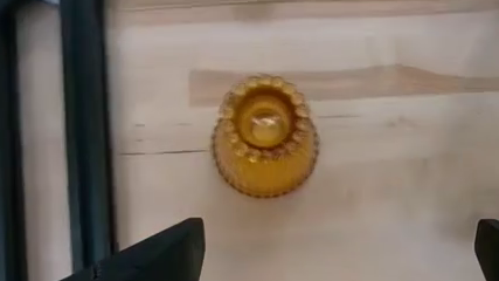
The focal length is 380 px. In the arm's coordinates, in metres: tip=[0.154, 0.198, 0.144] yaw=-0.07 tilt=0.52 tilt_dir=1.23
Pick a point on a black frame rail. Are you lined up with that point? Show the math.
Black frame rail: pixel (83, 114)
Spot straight below the gripper: (289, 237)
Error right in the picture ≈ -0.126 m
Error up in the picture ≈ 0.072 m
Picture right, in the arm's axes = (cos(yaw), sin(yaw)) = (cos(-0.07), sin(-0.07)) = (0.998, -0.070)
Picture up, in the arm's axes = (-sin(yaw), cos(yaw)) = (0.070, 0.998)
Move = error right × picture right + error up × picture up = -0.126 × (0.998, -0.070) + 0.072 × (0.070, 0.998) = (-0.121, 0.081) m
Target = tip + move = (0.154, 0.198) + (-0.121, 0.081) = (0.033, 0.279) m
Length of the move = √((-0.121)² + 0.081²) = 0.146 m
Lined up (within 0.02 m)? 0.146 ≥ 0.02, so no
